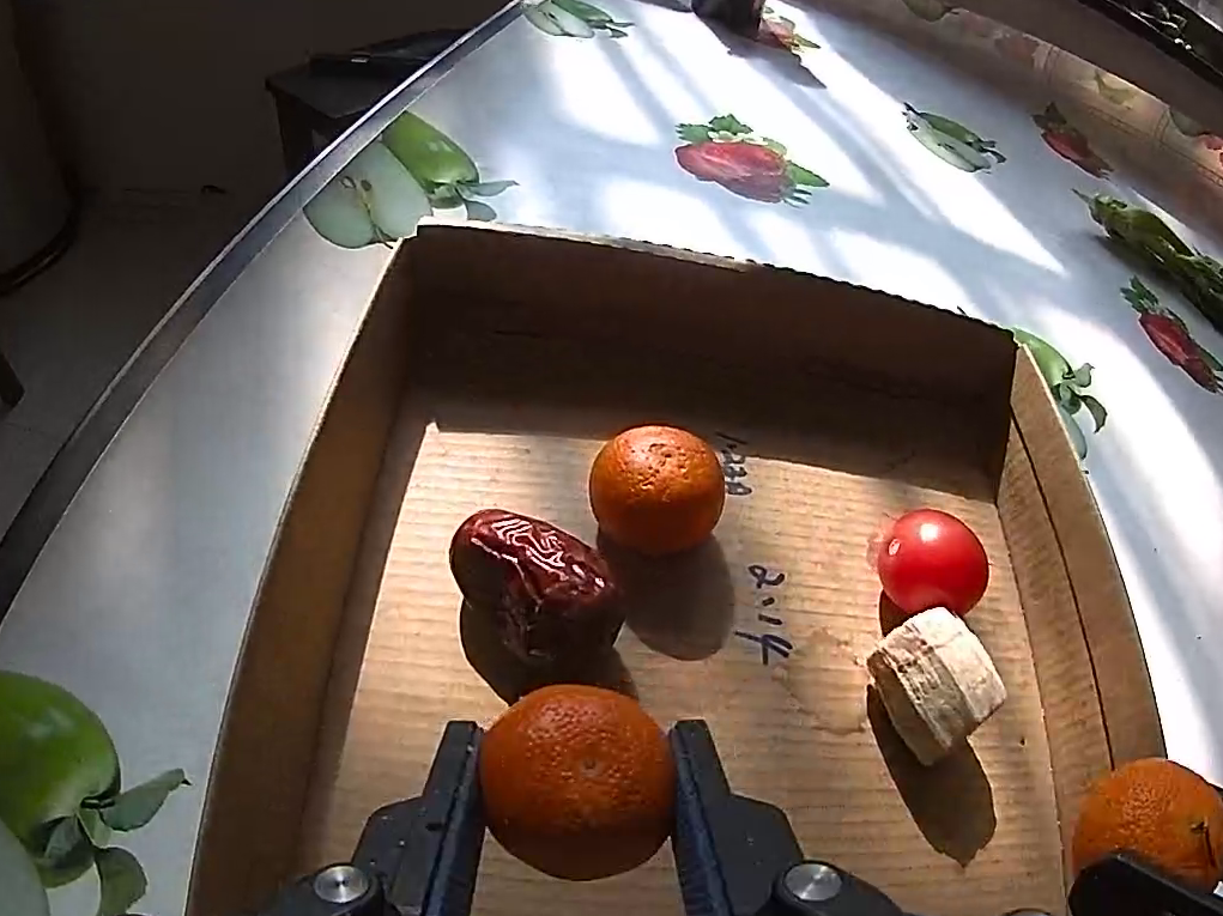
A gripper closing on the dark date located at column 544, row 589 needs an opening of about 0.026 m.
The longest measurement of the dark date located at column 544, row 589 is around 0.041 m.
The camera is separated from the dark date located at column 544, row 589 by 0.153 m.
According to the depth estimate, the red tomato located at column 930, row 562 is 0.169 m from the camera.
